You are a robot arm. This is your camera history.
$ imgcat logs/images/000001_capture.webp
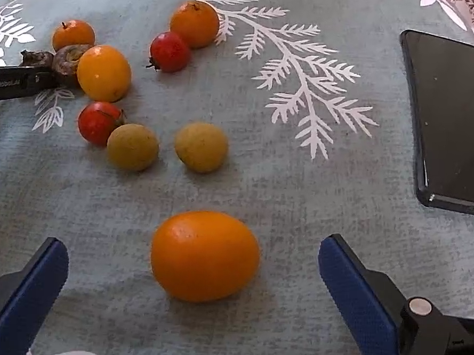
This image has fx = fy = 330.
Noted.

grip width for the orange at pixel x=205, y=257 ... 42 millimeters
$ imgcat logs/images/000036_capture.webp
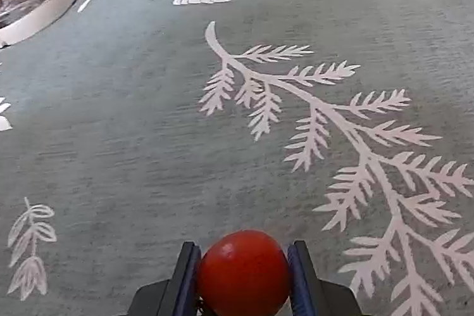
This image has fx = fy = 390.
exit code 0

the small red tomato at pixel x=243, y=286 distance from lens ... 104 millimeters
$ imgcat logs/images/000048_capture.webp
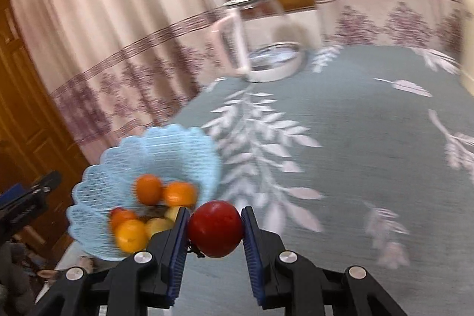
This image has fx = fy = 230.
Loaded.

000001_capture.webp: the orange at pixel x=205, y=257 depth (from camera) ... 110 millimeters
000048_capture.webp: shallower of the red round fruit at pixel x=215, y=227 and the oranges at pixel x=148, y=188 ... the red round fruit
